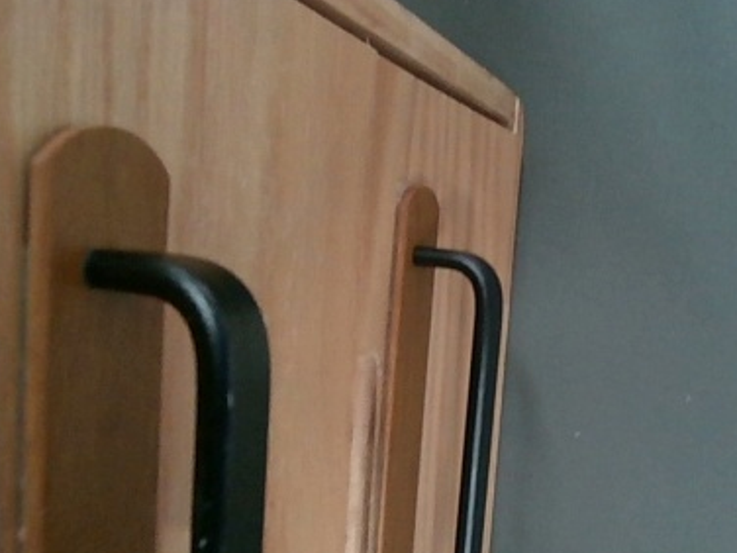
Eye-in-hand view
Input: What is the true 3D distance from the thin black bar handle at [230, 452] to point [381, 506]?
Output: My estimate is 15.0 cm.
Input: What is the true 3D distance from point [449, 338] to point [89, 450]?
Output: My estimate is 18.1 cm.
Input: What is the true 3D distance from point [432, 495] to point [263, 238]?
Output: My estimate is 14.9 cm.
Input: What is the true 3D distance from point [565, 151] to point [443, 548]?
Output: My estimate is 20.5 cm.
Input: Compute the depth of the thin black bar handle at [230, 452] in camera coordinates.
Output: It's roughly 12.8 cm from the lens.
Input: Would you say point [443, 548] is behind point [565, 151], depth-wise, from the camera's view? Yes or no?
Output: no
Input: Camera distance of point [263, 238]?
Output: Roughly 19.7 cm.
